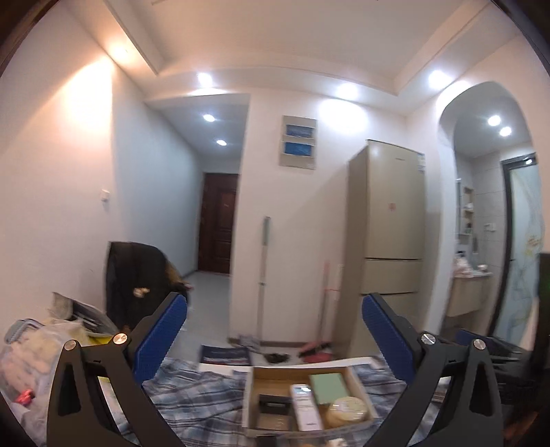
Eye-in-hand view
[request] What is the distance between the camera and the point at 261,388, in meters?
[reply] 0.375 m
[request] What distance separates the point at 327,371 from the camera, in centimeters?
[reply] 41.4 cm
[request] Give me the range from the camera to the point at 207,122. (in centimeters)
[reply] 253.0 cm
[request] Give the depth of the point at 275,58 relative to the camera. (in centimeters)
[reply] 140.6 cm
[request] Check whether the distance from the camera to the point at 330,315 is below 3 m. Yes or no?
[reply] yes
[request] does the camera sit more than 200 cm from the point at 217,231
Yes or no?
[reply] yes
